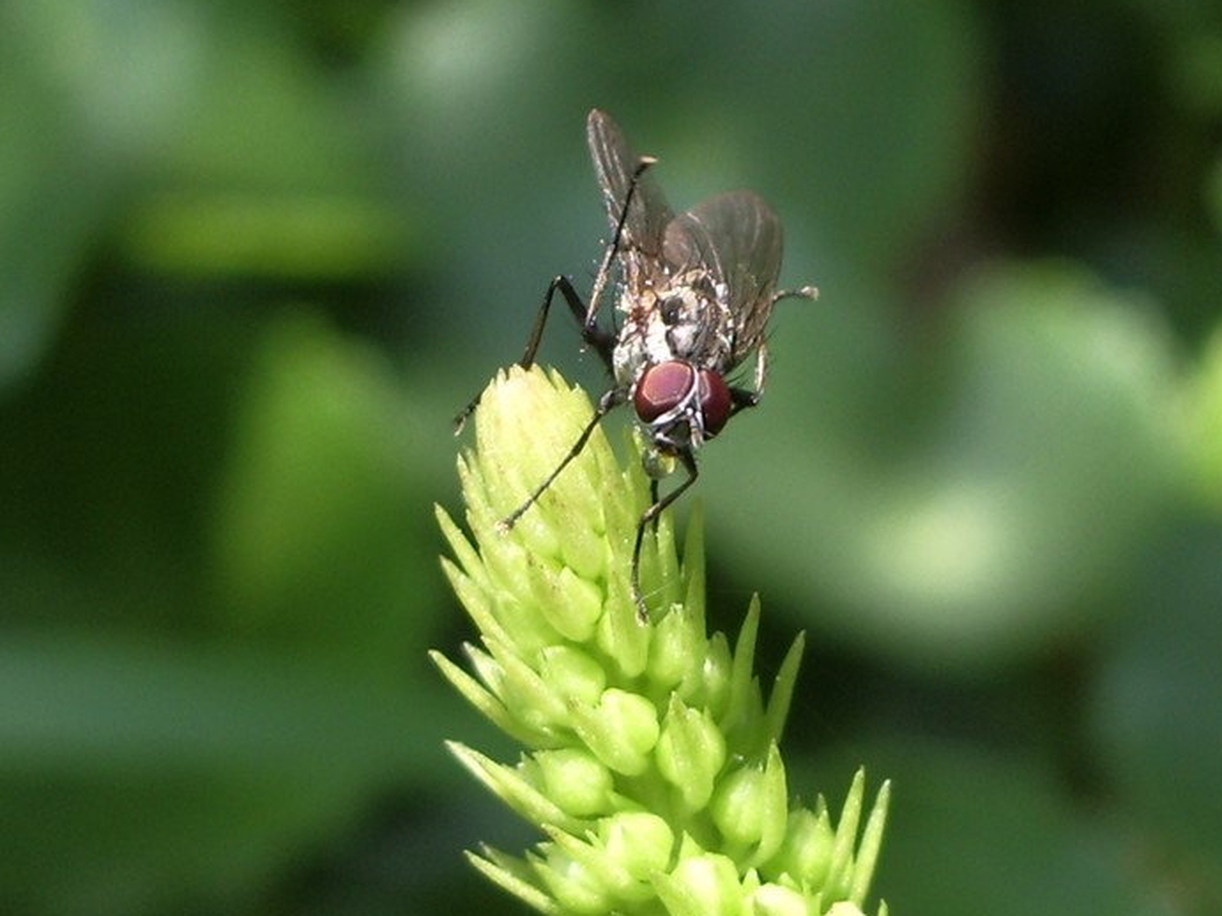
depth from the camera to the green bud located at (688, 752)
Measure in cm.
6.5 centimeters
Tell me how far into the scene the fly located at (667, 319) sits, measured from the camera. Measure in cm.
8.2 centimeters
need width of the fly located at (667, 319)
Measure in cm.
0.7 centimeters
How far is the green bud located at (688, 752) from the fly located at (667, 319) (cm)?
1.9 centimeters
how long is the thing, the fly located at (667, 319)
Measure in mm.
11 millimeters
